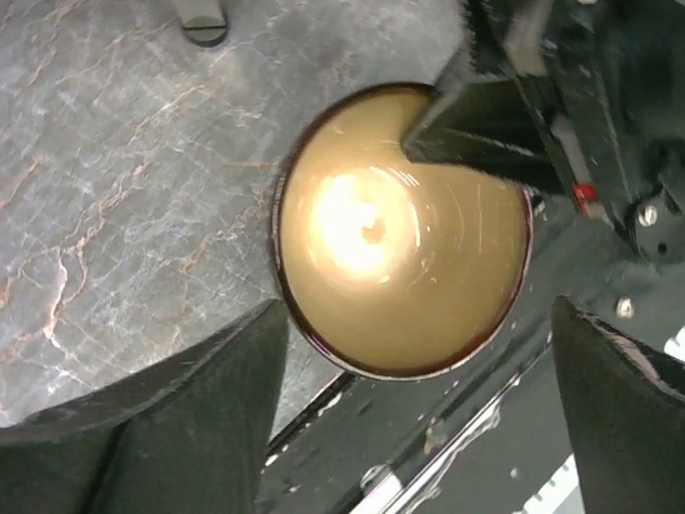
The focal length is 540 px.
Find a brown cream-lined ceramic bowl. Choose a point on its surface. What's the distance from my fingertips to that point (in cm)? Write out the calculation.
Where the fingertips would meet: pixel (417, 313), depth ≈ 14.9 cm
Brown cream-lined ceramic bowl: pixel (399, 231), depth ≈ 25.3 cm
Forward = object depth - fingertip depth = 25.3 - 14.9 = 10.4 cm
Right of the fingertips ≈ -1.0 cm
Down from the fingertips ≈ -2.5 cm
Distance = √(forward² + right² + down²) = √(10.4² + (-1.0)² + (-2.5)²) = 10.7 cm
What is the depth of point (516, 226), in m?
0.23
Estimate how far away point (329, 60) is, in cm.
28.6
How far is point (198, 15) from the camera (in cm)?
25.6
